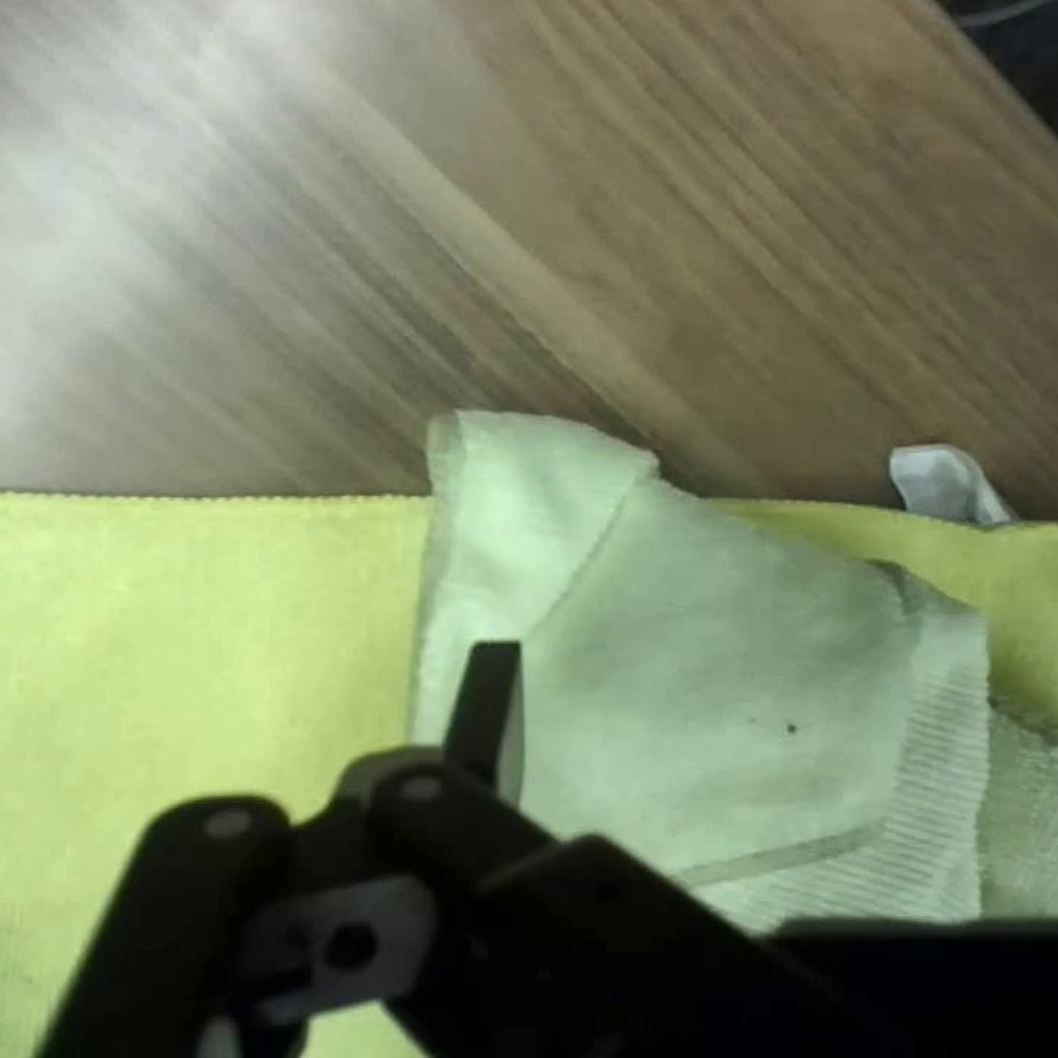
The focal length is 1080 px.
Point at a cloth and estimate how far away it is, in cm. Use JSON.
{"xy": [755, 675], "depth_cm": 20.2}
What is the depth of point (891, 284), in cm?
25.2
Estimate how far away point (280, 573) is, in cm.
22.9
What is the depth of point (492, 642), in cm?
15.3
